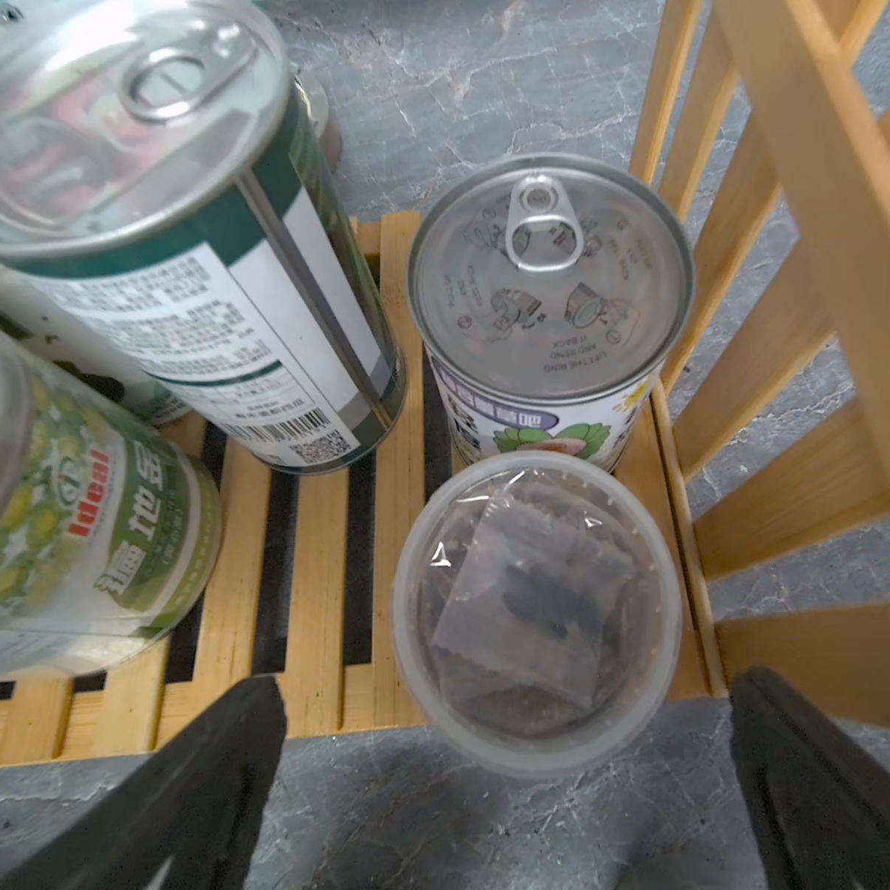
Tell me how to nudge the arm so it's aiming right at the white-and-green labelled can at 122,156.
8.3 cm left, 8.9 cm up.
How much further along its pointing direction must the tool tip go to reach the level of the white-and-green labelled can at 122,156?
5.6 cm.
